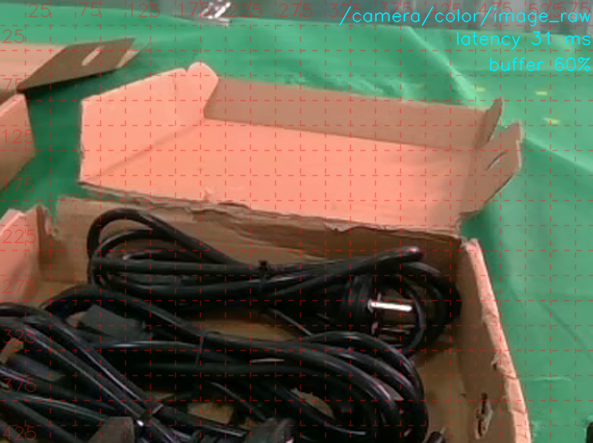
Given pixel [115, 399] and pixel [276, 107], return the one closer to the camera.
Pixel [115, 399]

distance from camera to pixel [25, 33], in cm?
About 71.5 cm

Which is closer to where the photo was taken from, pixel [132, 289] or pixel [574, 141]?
Pixel [132, 289]

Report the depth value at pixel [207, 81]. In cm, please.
About 54.8 cm

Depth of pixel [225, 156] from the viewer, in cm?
About 46.8 cm

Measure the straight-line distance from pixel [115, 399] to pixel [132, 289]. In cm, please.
About 7.3 cm

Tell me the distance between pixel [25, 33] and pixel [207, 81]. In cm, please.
About 29.3 cm

